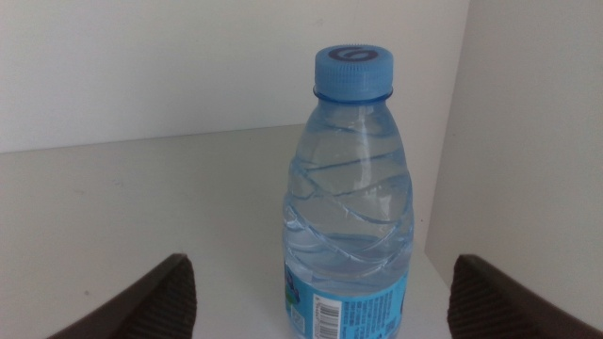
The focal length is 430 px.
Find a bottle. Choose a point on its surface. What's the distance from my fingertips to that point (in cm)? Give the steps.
Where the fingertips would meet: at (325, 282), depth ≈ 11.9 cm
Bottle: at (349, 221), depth ≈ 18.6 cm
Forward = object depth - fingertip depth = 18.6 - 11.9 = 6.7 cm
Right of the fingertips ≈ 1.4 cm
Down from the fingertips ≈ -0.8 cm
Total distance = √(forward² + right² + down²) = √(6.7² + 1.4² + (-0.8)²) = 6.9 cm
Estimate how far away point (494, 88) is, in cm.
44.2
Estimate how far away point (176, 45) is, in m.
0.420
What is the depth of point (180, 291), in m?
0.105
